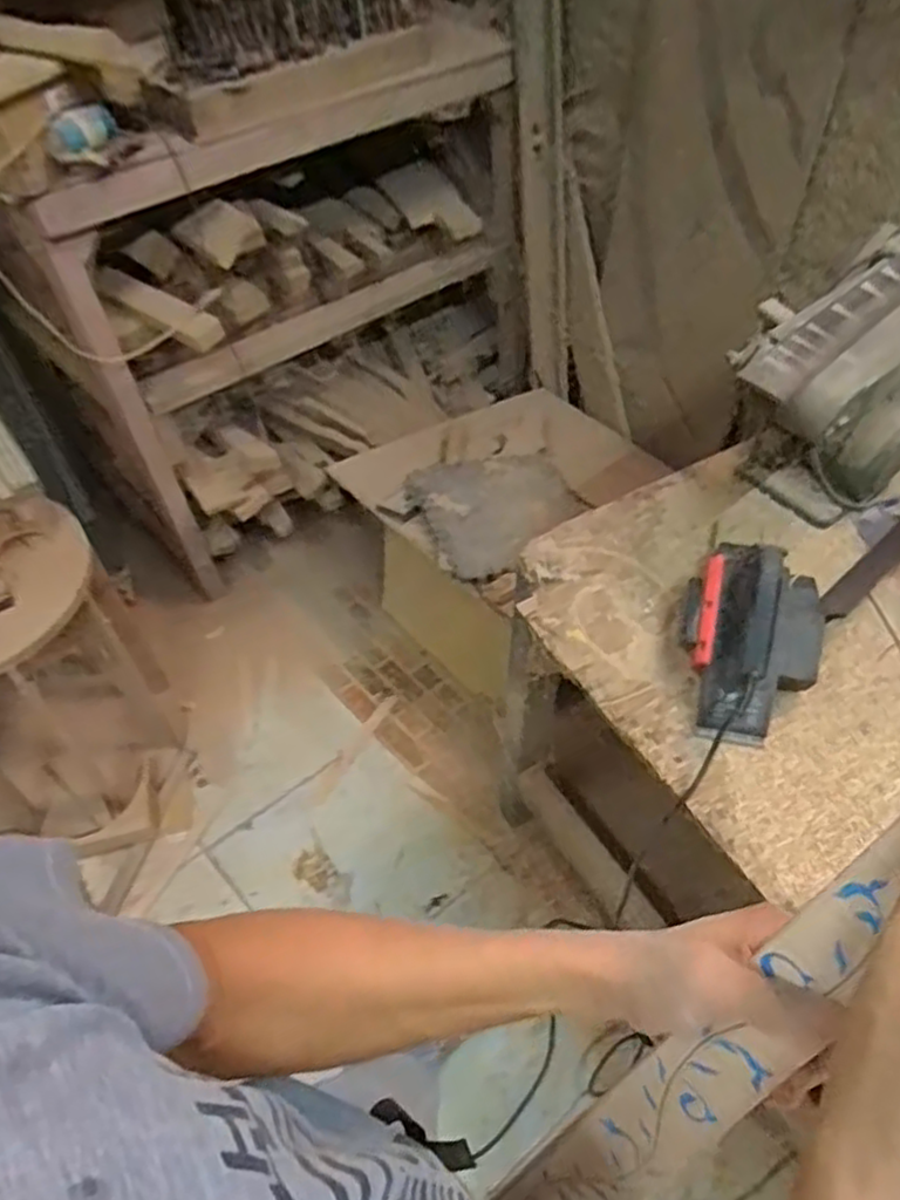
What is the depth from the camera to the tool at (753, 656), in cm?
86.8
